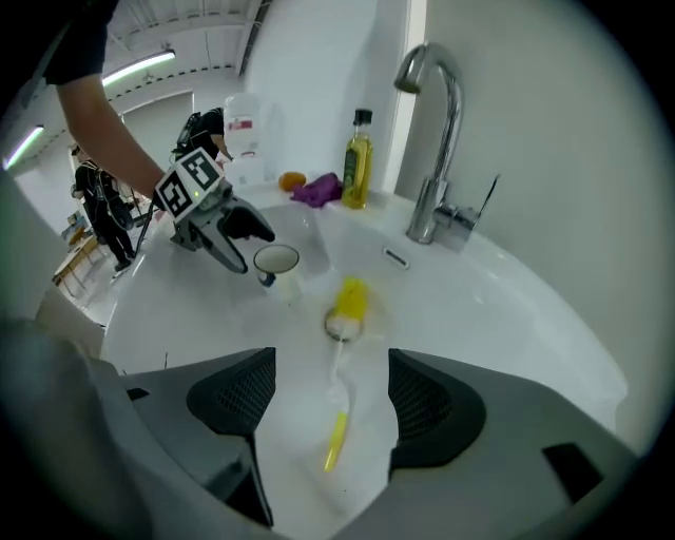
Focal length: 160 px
How far back from the lens is the surface at 271,312?
The surface at 271,312 sits about 284 mm away.

How far back from the lens is the brush near 340,374?
The brush near 340,374 sits about 219 mm away.

How far back from the lens is the surface at 320,335?
The surface at 320,335 sits about 263 mm away.

How far back from the lens is the surface at 297,305?
The surface at 297,305 sits about 301 mm away.

How far back from the lens is the surface at 197,344?
The surface at 197,344 sits about 218 mm away.

How far back from the lens is the surface at 421,168?
The surface at 421,168 sits about 374 mm away.

